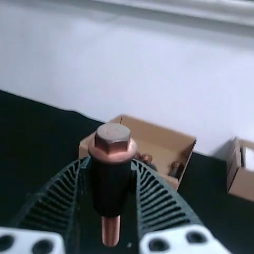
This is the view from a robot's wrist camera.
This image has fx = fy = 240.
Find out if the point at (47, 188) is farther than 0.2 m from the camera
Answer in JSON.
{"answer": false}
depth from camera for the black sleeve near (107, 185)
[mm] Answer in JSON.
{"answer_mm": 110}
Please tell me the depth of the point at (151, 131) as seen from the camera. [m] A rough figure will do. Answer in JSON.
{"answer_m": 0.46}
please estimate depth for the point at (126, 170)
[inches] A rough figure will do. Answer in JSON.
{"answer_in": 4}
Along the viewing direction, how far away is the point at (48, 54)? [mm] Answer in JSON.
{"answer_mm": 530}
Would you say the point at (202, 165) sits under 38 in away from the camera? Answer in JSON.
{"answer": true}
